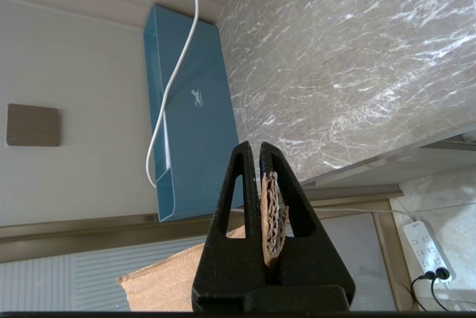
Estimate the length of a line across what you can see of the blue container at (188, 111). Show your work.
Real size ~ 22.4 cm
Opposite edges: (150, 112), (233, 111)
Apparent size = sqrt((233 - 150)**2 + (112 - 111)**2) = 83 px
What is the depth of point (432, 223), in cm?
114.2
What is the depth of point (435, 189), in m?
1.13
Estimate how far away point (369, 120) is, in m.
0.42
